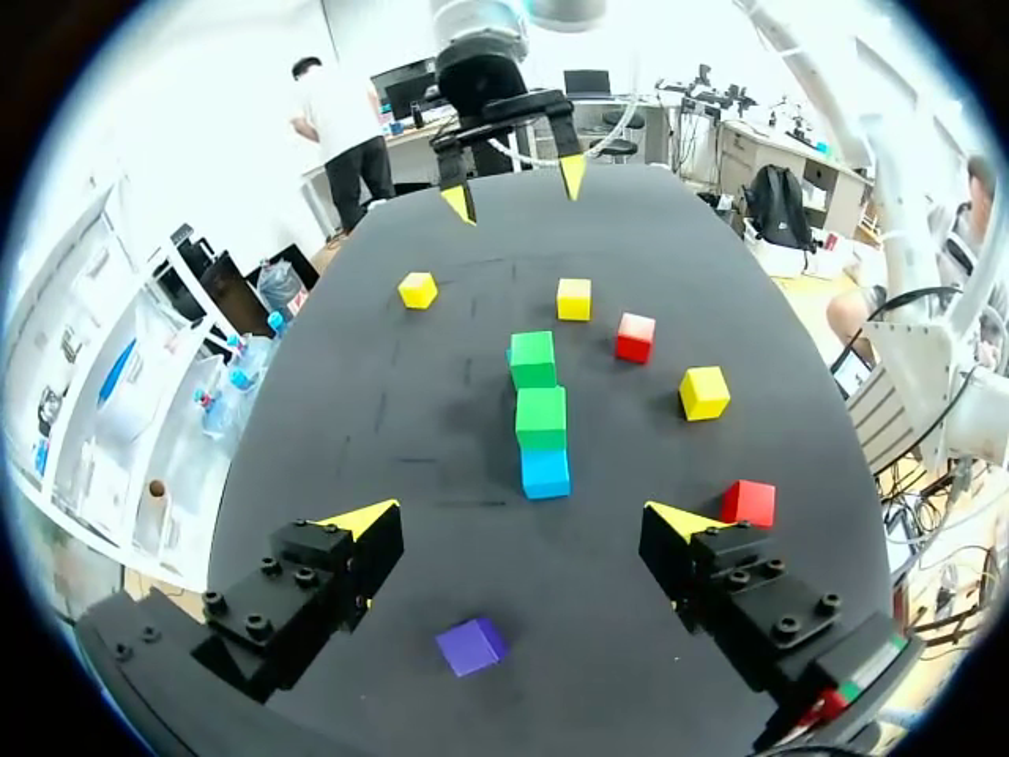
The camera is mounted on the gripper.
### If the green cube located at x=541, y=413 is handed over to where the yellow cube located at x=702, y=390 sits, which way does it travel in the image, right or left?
right

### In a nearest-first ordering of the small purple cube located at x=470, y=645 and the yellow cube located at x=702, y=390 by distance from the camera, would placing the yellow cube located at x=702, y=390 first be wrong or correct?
wrong

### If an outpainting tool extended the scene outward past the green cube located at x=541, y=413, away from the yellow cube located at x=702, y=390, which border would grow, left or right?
left

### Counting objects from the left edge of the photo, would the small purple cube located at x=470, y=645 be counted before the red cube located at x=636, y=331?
yes

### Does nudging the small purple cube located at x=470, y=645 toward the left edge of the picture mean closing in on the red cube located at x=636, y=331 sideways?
no

